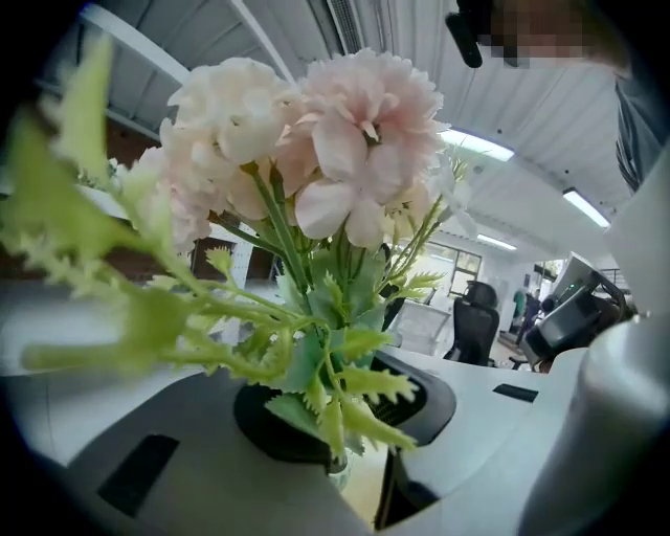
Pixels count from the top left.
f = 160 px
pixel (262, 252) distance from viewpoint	1.62 m
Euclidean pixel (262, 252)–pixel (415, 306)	1.60 m
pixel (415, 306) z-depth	1.25 m
